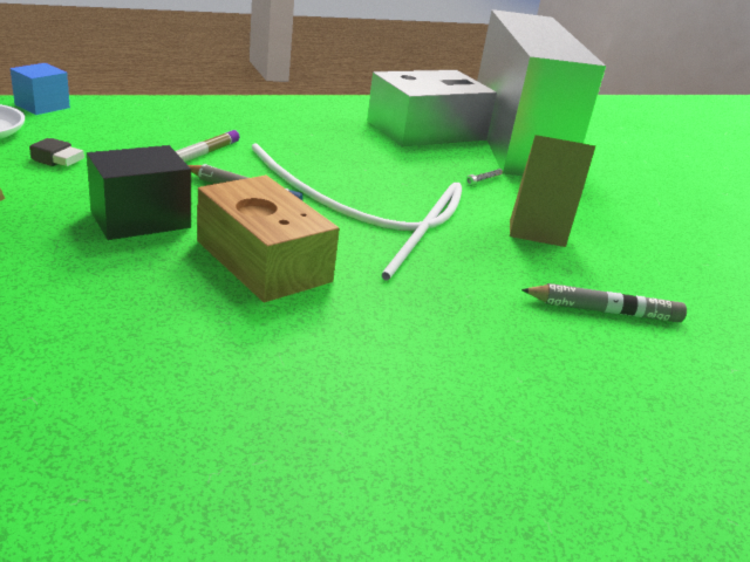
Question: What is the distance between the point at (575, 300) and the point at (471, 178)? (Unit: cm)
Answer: 19 centimeters

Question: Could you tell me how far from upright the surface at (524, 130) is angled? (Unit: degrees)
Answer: 0 degrees

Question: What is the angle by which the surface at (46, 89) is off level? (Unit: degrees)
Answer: 90 degrees

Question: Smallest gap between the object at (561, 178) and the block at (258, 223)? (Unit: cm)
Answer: 16 centimeters

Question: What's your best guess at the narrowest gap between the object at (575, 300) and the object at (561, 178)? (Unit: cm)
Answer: 8 centimeters

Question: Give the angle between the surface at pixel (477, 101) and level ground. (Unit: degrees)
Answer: 90 degrees

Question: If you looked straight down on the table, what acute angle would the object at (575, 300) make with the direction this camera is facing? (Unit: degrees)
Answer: 89 degrees

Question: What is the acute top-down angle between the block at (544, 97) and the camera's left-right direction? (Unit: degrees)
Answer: 88 degrees

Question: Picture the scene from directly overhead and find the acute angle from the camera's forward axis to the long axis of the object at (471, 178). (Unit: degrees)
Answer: 43 degrees

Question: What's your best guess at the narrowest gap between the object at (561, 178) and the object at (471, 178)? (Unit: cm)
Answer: 6 centimeters

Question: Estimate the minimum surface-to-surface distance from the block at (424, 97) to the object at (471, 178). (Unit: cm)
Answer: 8 centimeters

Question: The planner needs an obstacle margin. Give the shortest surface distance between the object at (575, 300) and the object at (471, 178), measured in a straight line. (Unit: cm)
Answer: 17 centimeters

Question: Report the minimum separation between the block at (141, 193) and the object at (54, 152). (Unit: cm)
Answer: 7 centimeters

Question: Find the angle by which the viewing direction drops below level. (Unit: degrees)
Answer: 31 degrees

